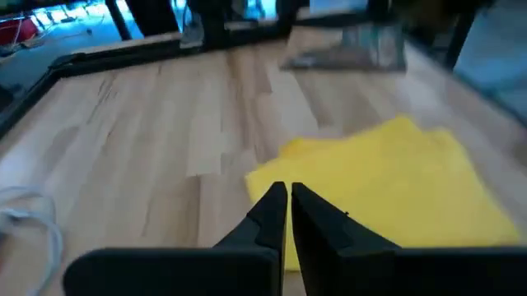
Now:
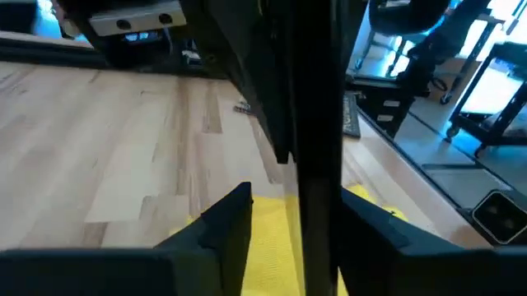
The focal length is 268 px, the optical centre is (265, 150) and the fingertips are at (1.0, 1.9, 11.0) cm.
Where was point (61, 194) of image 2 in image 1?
[165, 161]
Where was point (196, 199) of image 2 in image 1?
[260, 149]
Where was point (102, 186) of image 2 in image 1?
[190, 151]
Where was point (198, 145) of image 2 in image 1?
[254, 108]
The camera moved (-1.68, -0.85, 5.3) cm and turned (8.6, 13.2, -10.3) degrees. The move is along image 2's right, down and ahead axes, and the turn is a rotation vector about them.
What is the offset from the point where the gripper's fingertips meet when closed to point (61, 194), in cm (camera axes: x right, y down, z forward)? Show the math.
In image 1: (165, 161)
Lens distortion: small, but the shift is too small to rely on once the turn is undone
Depth: about 25.4 cm
Right of the camera: about -19.6 cm
Down from the camera: about 4.2 cm
Offset = (right, down, depth) - fingertips = (-19.6, 4.2, 25.4) - (1.0, 1.9, 11.0) = (-20.6, 2.3, 14.4) cm
Would the fingertips close on that exact spot? no
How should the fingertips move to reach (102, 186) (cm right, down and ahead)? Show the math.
In image 1: (190, 151)
Lens distortion: small
With the camera's turn undone = (190, 151) rotated by (-8.6, -13.2, 10.3) degrees = (114, 173)
Disparity in y = 173 - 186 = -13 px
Pixels from centre = 173 - 150 = 23 px
Depth = (focal length * move down - pixels from centre * move ahead) / disparity = (268 * (-0.85) - 23 * 5.3) / (-13) = (-227.8 - 121.9) / (-13) = -349.7 / (-13) = 26.9 cm
Right of the camera = (x - centre x) * depth / focal length = (102 - 265) * 26.9 / 268 = -16.4 cm
Down from the camera = (y - centre y) * depth / focal length = (186 - 150) * 26.9 / 268 = 3.6 cm
Offset = (right, down, depth) - fingertips = (-16.4, 3.6, 26.9) - (1.0, 1.9, 11.0) = (-17.4, 1.7, 15.9) cm
Would the fingertips close on that exact spot? no
